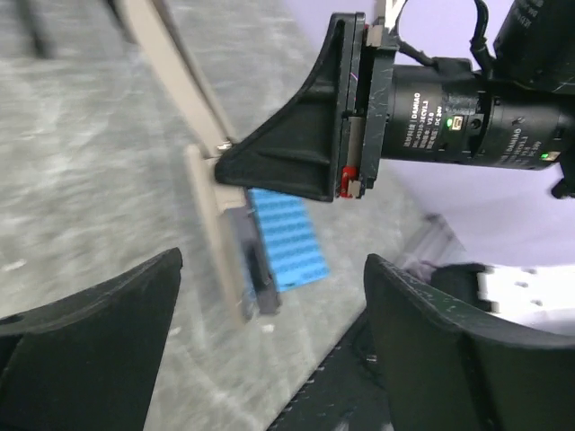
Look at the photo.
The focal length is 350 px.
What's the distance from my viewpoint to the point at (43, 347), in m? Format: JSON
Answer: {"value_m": 0.065}
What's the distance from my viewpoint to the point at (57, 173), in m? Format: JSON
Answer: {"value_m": 0.326}
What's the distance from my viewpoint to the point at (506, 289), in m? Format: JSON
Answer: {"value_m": 0.377}
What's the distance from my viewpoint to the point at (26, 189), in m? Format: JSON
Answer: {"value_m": 0.307}
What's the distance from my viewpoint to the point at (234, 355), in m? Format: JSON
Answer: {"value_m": 0.359}
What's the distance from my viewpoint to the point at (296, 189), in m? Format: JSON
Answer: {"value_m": 0.221}
